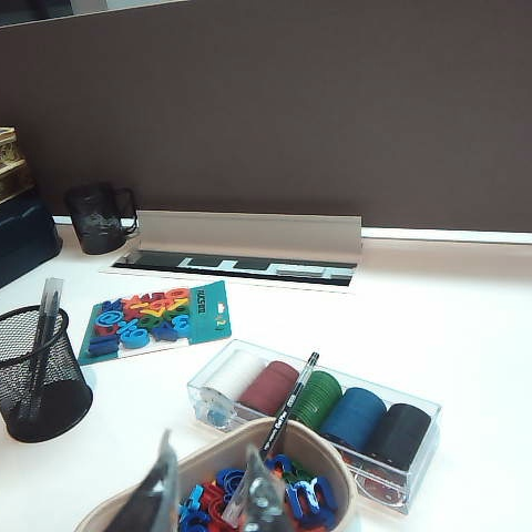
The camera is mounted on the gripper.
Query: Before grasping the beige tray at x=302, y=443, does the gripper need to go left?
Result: No.
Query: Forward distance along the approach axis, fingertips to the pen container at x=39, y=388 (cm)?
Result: ~26.2 centimeters.
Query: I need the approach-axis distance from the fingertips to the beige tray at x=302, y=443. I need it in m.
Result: ~0.194 meters.
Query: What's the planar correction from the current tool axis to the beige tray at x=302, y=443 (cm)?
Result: Right 4.0 centimeters / down 23.4 centimeters.
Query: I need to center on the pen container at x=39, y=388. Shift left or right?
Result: Left.
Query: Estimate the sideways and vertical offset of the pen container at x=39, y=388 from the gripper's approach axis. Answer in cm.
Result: Left 19.0 centimeters / down 25.0 centimeters.
